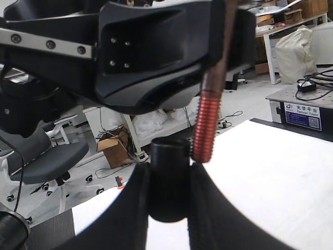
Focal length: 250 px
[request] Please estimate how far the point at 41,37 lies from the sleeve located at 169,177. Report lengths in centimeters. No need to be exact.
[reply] 10 cm.
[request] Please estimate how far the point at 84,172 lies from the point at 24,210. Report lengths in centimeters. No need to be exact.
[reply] 64 cm.
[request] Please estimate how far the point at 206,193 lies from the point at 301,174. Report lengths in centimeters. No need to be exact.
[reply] 52 cm.
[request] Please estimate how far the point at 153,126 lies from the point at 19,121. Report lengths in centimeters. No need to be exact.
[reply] 253 cm.
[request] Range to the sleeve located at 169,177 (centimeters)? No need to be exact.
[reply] 10 cm.
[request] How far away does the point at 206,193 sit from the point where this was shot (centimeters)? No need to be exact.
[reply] 9 cm.
